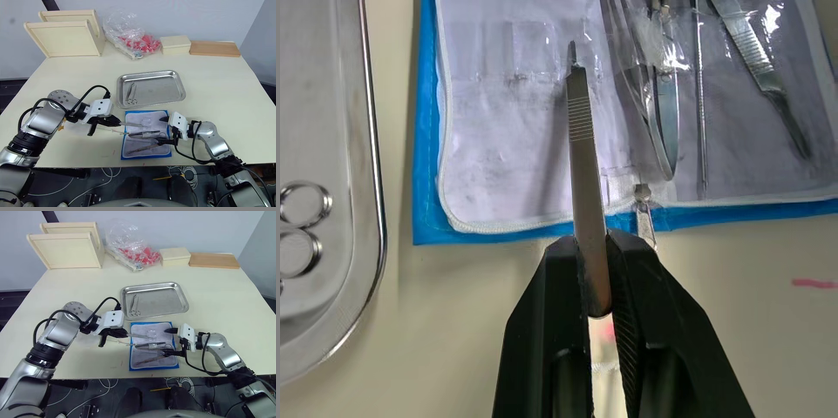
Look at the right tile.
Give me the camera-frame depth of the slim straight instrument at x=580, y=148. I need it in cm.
11.8 centimetres
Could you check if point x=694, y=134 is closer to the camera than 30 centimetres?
yes
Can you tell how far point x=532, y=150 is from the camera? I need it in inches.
5.8 inches
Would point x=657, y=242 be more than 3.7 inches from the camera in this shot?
yes
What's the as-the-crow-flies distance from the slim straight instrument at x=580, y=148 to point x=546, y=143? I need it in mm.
30 millimetres
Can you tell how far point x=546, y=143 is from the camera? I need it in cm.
14.4 centimetres
